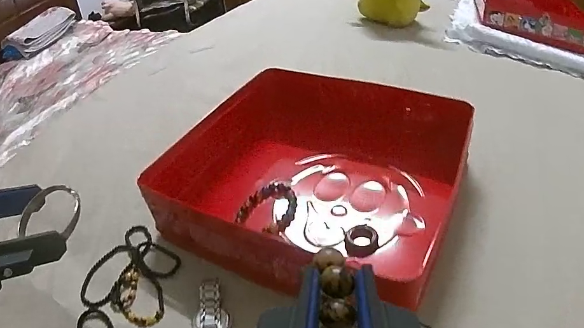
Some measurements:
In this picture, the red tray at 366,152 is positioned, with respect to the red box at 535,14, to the left.
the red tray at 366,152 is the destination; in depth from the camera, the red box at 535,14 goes closer
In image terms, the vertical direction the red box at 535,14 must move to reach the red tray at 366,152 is down.
